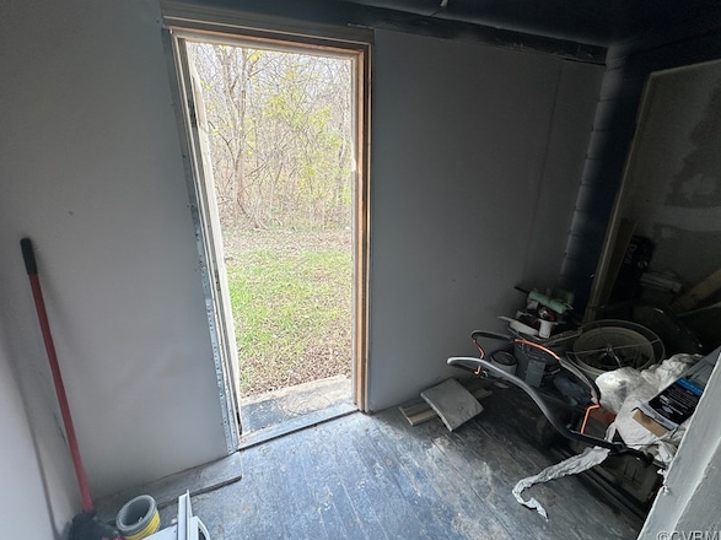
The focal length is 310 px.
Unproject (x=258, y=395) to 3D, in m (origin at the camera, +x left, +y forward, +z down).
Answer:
(0.69, 2.10, 0.84)

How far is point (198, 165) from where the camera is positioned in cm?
124

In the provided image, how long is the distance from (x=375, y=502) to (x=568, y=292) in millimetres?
1717

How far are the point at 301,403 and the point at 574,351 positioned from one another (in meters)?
1.65

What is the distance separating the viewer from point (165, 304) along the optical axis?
1.29 m

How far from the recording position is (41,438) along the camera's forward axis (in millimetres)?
1133

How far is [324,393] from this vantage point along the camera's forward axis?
7.03ft

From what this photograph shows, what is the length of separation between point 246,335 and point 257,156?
2.28m

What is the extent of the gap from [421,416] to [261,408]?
1.01m

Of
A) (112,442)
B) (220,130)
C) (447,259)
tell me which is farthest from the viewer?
(220,130)

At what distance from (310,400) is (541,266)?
183 centimetres

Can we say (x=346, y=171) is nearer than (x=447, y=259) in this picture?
No

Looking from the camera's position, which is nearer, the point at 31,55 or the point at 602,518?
the point at 31,55

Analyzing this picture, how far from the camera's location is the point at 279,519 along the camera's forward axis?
1416mm

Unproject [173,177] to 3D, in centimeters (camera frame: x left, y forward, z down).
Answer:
(72, 116, -36)

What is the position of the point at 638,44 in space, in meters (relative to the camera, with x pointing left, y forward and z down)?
(-1.55, 1.78, -1.27)

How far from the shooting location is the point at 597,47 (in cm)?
185

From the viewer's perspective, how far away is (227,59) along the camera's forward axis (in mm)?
3206

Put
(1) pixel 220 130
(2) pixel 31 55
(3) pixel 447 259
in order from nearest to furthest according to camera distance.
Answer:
(2) pixel 31 55 < (3) pixel 447 259 < (1) pixel 220 130

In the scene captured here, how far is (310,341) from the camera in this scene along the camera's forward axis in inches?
104

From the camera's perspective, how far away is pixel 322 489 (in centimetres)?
155

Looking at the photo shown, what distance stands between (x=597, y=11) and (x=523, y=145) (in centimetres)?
62

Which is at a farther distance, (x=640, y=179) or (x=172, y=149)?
(x=640, y=179)
